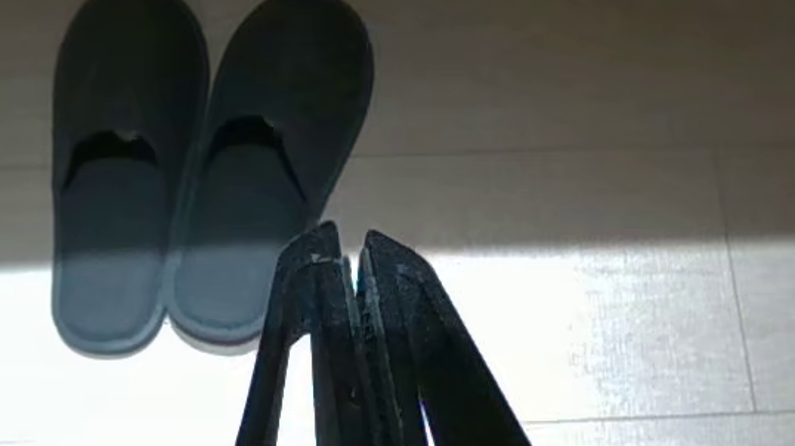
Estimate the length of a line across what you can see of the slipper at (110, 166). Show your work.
Real size ≈ 9.1 cm
Edges: (54, 157), (182, 178)
Apparent size = √((182 - 54)² + (178 - 157)²) = 130 px
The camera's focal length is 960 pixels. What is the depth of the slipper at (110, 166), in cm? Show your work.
Depth = focal length · real size / apparent size = 960 · 9.1 / 130 = 67.2 cm
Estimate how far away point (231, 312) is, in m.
0.631
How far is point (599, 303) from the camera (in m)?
0.656
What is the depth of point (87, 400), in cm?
64.0
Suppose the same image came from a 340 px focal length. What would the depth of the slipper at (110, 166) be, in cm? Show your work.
Depth = focal length · real size / apparent size = 340 · 9.1 / 130 = 23.8 cm
